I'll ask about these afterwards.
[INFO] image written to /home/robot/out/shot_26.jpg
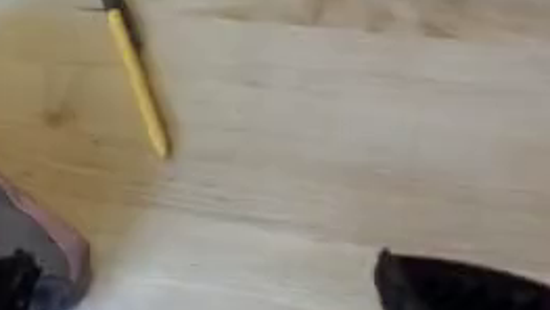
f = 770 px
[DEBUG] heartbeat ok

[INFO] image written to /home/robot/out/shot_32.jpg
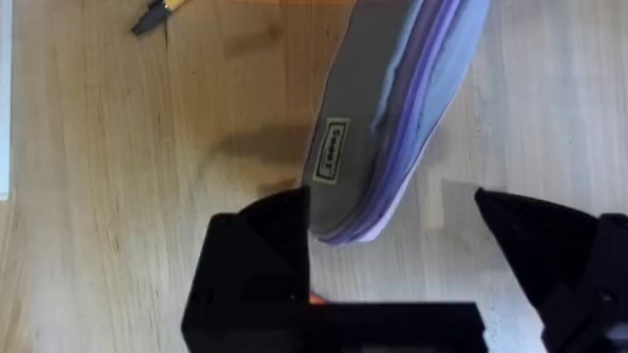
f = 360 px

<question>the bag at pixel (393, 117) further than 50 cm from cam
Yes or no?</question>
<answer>No</answer>
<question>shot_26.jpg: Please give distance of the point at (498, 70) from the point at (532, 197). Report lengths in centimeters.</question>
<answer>I'd say 8.1 cm.</answer>
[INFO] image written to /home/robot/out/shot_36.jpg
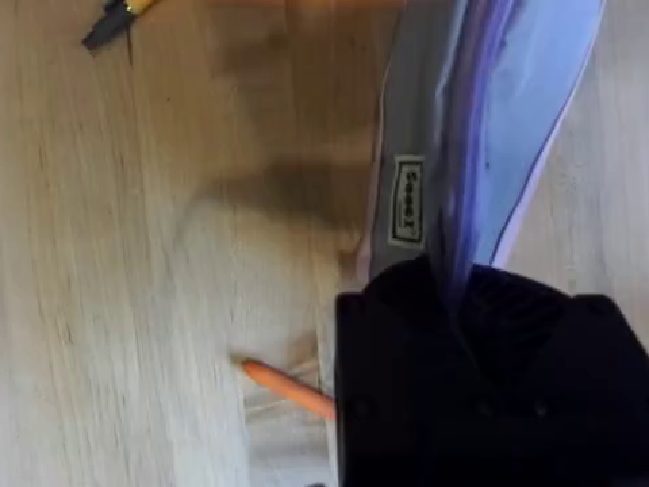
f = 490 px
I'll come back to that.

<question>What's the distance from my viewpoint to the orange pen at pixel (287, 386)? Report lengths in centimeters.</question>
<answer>It's 27.4 cm away.</answer>
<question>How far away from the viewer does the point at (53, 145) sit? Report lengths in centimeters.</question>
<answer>About 28.6 cm.</answer>
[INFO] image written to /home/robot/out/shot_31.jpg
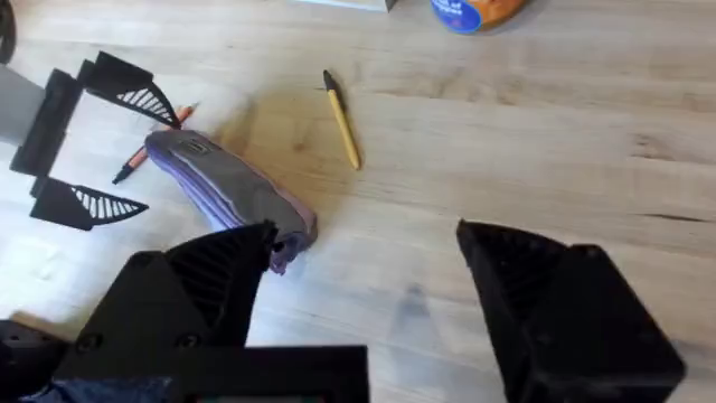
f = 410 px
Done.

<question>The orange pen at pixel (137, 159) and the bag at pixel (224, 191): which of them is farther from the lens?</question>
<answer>The orange pen is the farther one.</answer>
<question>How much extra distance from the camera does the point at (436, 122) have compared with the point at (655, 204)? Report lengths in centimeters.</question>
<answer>Around 8.3 cm, I think.</answer>
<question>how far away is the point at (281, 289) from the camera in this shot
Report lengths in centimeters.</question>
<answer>Estimated at 46.6 cm.</answer>
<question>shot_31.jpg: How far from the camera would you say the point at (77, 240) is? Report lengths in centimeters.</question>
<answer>It's about 56.0 cm away.</answer>
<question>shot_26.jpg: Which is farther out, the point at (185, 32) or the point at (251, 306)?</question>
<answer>The more distant is the point at (185, 32).</answer>
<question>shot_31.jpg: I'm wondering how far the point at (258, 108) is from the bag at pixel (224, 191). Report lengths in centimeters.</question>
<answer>It comes to 18.5 cm.</answer>
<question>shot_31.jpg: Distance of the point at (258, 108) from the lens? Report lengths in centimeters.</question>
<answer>Its depth is about 55.0 cm.</answer>
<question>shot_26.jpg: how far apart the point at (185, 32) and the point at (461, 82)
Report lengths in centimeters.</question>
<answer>Looks like 17.9 cm.</answer>
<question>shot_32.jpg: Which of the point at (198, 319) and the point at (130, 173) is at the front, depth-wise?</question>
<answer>The point at (198, 319), I think.</answer>
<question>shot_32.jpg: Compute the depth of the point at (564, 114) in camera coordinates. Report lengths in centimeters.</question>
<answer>The camera is 25.9 cm from the point at (564, 114).</answer>
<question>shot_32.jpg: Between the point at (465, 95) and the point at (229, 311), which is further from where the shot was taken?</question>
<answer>The point at (465, 95) is the more distant one.</answer>
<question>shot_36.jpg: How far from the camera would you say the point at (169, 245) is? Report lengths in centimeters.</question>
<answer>28.3 cm from the camera.</answer>
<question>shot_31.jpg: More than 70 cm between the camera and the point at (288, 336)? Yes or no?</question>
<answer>No</answer>
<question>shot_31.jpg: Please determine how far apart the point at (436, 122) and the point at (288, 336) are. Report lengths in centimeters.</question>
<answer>Best guess: 29.5 cm.</answer>
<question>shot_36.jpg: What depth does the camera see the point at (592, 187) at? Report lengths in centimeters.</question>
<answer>Somewhere near 26.2 cm.</answer>
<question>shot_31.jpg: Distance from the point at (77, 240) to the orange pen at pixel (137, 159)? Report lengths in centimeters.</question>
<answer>Around 13.6 cm, point to point.</answer>
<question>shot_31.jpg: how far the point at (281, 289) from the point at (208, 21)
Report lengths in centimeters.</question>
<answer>Looks like 42.7 cm.</answer>
